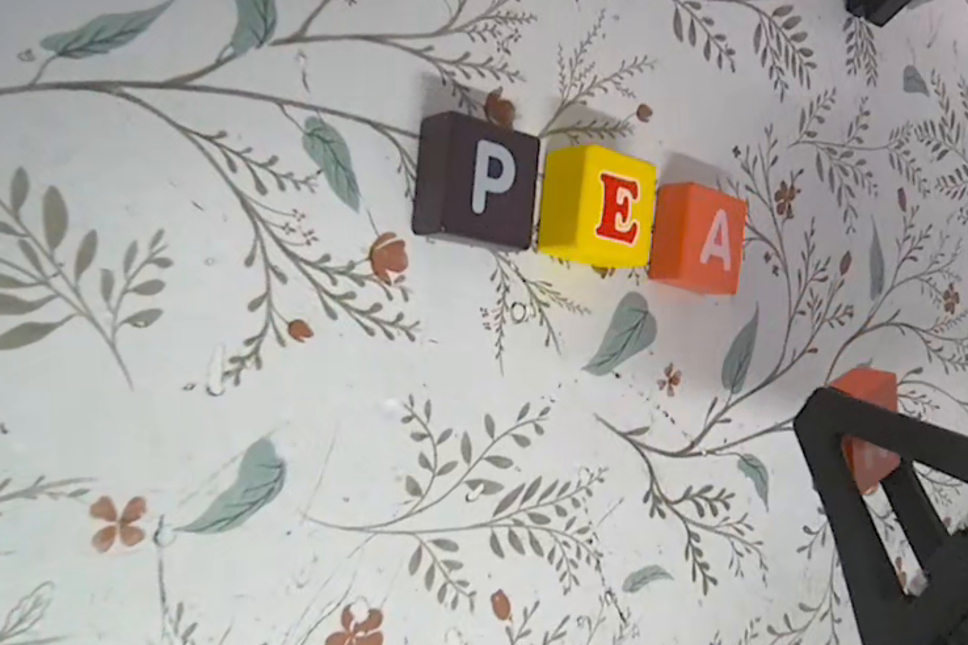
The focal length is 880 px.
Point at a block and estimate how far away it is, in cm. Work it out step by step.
Position in the image: (479, 163)
Edges: (417, 174), (538, 186)
Span in pixels = √((538 - 417)² + (186 - 174)²) = 122 px
True span ≈ 3.3 cm
Depth = focal length × true span / span in pixels = 880 × 3.3 / 122 = 23.8 cm
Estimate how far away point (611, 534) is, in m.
0.296
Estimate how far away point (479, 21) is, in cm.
24.6
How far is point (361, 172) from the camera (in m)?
0.227
